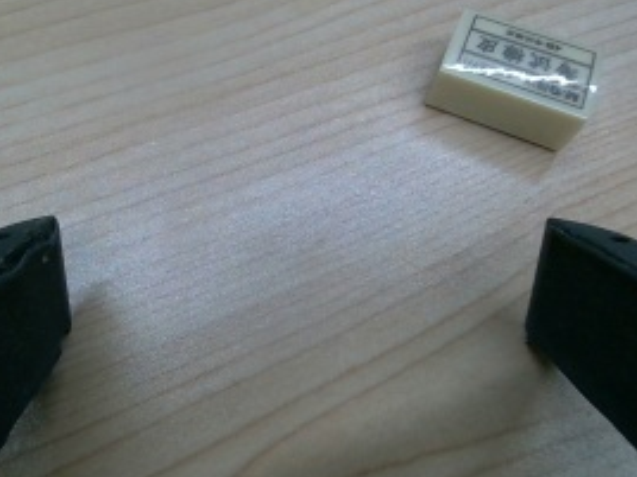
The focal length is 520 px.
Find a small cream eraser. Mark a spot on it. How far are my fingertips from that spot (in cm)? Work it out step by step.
Where the fingertips would meet: at (289, 245), depth ~ 11.4 cm
Small cream eraser: at (516, 84), depth ~ 11.1 cm
Ahead = object depth - fingertip depth = 11.1 - 11.4 = -0.3 cm
Right of the fingertips ~ 4.9 cm
Down from the fingertips ~ -3.5 cm
Total distance = sqrt(ahead**2 + right**2 + down**2) = sqrt((-0.3)**2 + 4.9**2 + (-3.5)**2) = 6.0 cm
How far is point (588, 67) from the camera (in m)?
0.111
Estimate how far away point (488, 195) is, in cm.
11.3
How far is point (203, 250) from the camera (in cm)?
10.7
